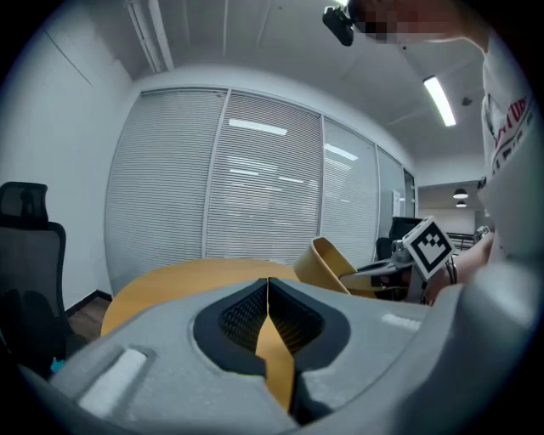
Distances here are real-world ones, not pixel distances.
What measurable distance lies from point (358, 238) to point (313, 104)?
1.807m

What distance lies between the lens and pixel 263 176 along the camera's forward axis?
1.124 metres

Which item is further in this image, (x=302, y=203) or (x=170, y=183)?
(x=302, y=203)

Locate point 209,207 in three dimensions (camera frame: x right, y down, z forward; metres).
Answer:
(-0.518, -0.067, 1.002)

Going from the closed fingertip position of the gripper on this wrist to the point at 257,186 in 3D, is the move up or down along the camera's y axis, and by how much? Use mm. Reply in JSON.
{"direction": "up", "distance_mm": 313}

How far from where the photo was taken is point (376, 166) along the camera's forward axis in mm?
1586

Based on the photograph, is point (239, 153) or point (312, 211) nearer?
point (239, 153)

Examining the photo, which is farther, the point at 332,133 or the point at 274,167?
the point at 332,133

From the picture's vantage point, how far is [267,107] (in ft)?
3.673

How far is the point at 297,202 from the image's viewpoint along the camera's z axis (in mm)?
1223

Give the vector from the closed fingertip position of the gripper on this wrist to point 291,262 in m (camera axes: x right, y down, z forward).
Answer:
(0.190, 0.407, 1.108)

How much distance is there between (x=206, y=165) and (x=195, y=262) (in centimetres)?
78.2

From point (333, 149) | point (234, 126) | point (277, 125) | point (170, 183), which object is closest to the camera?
point (170, 183)

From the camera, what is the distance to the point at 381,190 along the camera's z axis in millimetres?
1613

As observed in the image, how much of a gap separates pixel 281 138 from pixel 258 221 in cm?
84.7

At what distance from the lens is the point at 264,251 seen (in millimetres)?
1140

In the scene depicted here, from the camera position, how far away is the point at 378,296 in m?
0.156

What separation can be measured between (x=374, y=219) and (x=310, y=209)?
1137mm

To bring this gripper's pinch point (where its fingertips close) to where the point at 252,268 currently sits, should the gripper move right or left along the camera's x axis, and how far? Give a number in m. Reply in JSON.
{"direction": "left", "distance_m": 0.139}

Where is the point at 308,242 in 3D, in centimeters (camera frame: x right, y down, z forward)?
(36.8, 27.4, 126.4)

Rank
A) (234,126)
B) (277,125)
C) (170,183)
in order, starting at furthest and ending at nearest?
1. (277,125)
2. (234,126)
3. (170,183)

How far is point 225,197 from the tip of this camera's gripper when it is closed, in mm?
1030

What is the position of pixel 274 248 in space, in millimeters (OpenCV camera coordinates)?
(20, 305, 1165)

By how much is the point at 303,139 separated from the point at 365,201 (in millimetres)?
1135

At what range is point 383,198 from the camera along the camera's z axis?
1.635 meters

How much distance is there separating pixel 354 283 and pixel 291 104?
1711mm

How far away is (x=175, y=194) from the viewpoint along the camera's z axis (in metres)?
0.920
